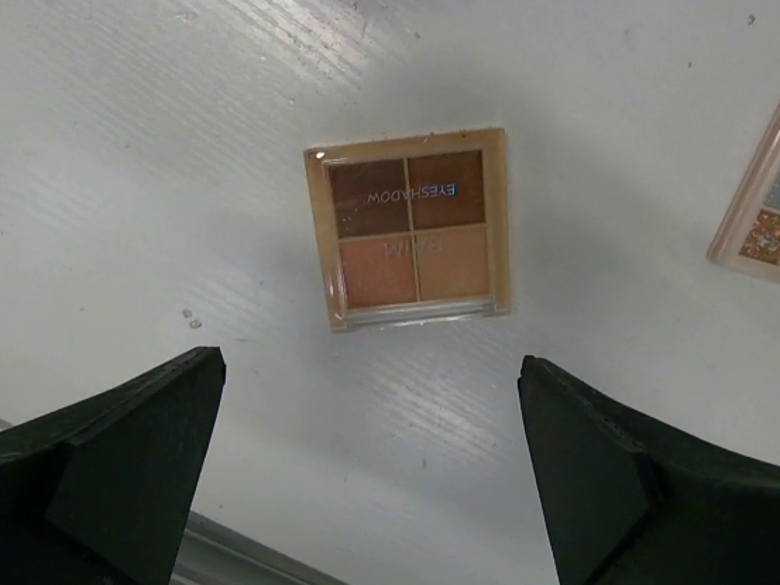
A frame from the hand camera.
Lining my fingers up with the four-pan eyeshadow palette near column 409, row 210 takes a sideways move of 1.3 cm right.
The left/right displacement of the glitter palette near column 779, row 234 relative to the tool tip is 15.3 cm right.
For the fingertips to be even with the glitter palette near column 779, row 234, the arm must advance 7.1 cm.
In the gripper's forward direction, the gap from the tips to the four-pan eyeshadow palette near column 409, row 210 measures 6.9 cm.
